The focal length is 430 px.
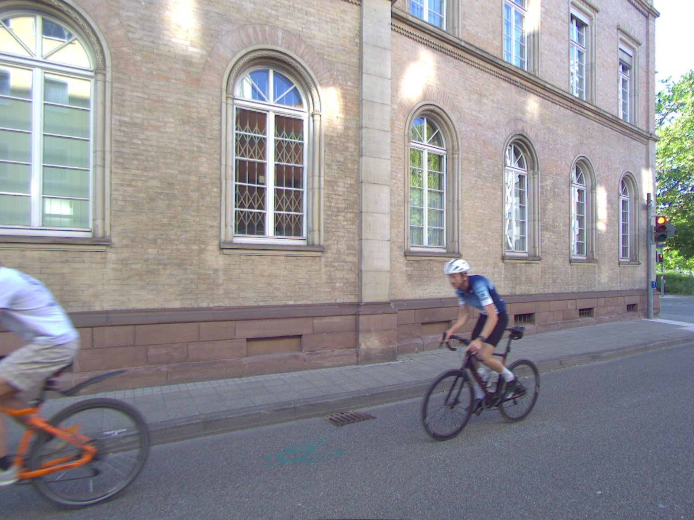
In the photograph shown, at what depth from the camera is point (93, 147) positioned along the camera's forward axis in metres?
5.36

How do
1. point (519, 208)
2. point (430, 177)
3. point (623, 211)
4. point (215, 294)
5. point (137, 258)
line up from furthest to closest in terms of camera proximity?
point (623, 211) > point (519, 208) > point (430, 177) > point (215, 294) > point (137, 258)

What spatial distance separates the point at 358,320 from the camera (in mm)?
6739

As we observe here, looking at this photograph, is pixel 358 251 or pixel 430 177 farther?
pixel 430 177

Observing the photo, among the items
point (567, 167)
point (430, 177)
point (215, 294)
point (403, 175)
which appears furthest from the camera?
point (567, 167)

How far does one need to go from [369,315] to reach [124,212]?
3728 mm

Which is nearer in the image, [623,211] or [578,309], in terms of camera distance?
[578,309]

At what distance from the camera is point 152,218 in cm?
565

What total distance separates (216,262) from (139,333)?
1.28 m

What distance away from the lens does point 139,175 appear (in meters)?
5.59

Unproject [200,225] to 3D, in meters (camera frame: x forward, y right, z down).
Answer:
(5.91, -2.00, -0.46)

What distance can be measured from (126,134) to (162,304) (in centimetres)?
214

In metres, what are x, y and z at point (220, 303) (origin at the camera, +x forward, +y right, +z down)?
(6.03, -1.75, 0.58)

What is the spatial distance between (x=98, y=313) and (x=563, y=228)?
11.2m

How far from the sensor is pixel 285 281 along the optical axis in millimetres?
6479

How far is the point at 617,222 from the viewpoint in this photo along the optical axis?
13.6 metres

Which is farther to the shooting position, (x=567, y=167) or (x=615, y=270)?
(x=615, y=270)

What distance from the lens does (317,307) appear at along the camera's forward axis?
6.63m

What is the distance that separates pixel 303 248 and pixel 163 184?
2095 millimetres

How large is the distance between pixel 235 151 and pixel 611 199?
38.6 feet

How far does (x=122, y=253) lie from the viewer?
5505mm

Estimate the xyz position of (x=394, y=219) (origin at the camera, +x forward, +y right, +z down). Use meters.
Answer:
(7.75, 0.88, -0.72)

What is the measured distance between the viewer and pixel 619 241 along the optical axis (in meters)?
14.1
